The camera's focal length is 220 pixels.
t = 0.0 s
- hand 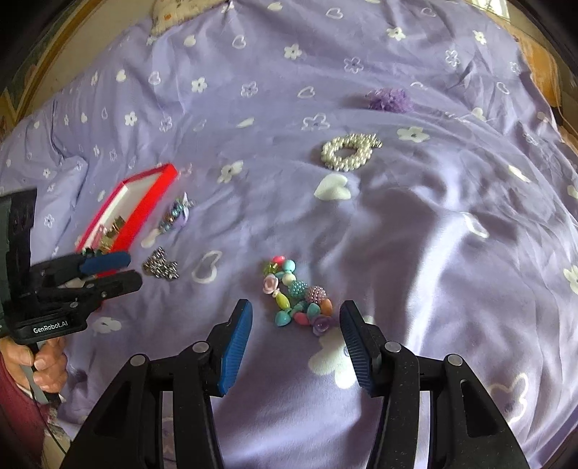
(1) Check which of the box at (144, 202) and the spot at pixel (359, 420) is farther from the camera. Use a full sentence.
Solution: Between the box at (144, 202) and the spot at pixel (359, 420), the greater distance from the camera belongs to the box at (144, 202).
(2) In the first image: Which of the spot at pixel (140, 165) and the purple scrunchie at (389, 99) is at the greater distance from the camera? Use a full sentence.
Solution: Of the spot at pixel (140, 165) and the purple scrunchie at (389, 99), the one sitting further away is the spot at pixel (140, 165).
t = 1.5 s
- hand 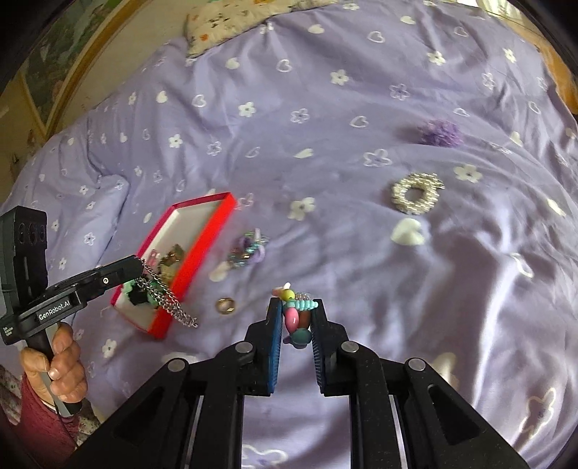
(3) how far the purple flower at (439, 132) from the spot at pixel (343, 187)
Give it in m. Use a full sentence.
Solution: From the purple flower at (439, 132) to the spot at pixel (343, 187) it is 0.197 m.
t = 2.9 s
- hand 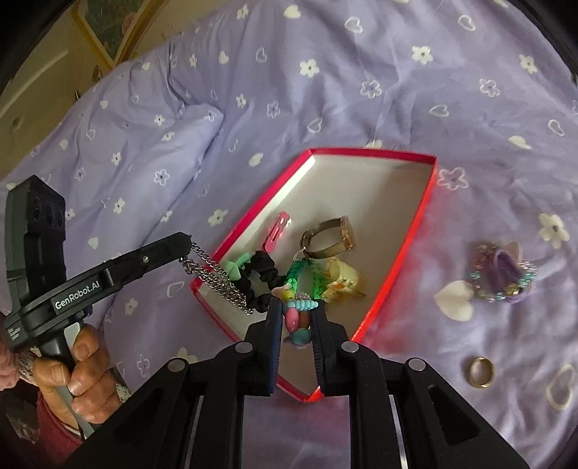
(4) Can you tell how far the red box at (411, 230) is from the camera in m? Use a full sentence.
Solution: The z-distance from the camera to the red box at (411, 230) is 0.175 m.
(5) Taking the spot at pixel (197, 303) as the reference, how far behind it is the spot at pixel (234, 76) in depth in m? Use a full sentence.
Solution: The spot at pixel (234, 76) sits deeper in the scene than the spot at pixel (197, 303), by 0.182 m.
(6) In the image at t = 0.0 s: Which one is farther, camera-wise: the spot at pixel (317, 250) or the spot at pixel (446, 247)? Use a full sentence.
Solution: Looking at the spot at pixel (317, 250) and the spot at pixel (446, 247), the one further back is the spot at pixel (317, 250).
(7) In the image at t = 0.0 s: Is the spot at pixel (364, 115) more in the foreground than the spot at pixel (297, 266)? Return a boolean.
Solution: False
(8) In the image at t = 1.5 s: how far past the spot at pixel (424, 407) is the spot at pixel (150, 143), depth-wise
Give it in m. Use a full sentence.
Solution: Measured from the camera, the spot at pixel (150, 143) sits behind the spot at pixel (424, 407) by 0.501 m.
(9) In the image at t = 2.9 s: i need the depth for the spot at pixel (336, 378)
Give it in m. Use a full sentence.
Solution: The spot at pixel (336, 378) lies at roughly 0.068 m from the camera.
